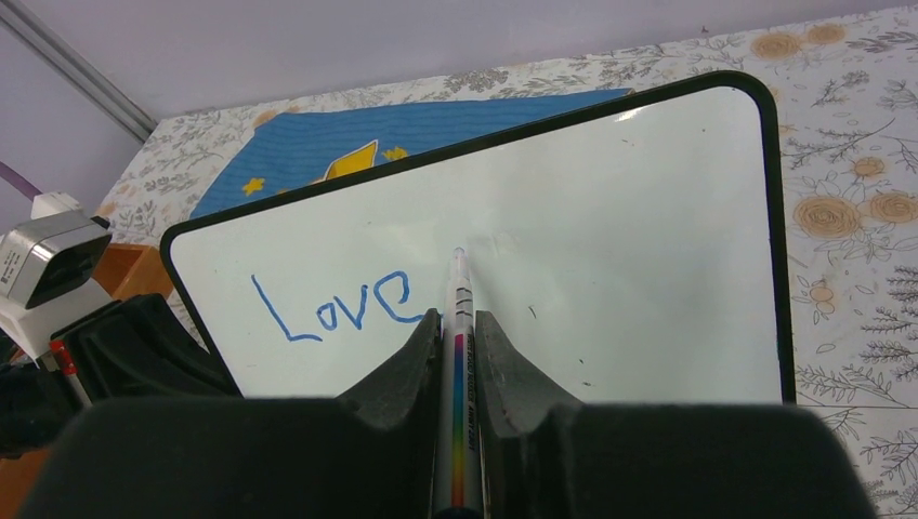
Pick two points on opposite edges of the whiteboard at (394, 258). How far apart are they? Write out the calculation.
Real size: about 30.0 cm
Opposite edges: (170, 272), (783, 235)
Size in the image = sqrt((783 - 170)^2 + (272 - 235)^2) = 614 px
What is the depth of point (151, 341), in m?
0.277
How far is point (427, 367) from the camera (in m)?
0.098
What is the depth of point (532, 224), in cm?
20.7
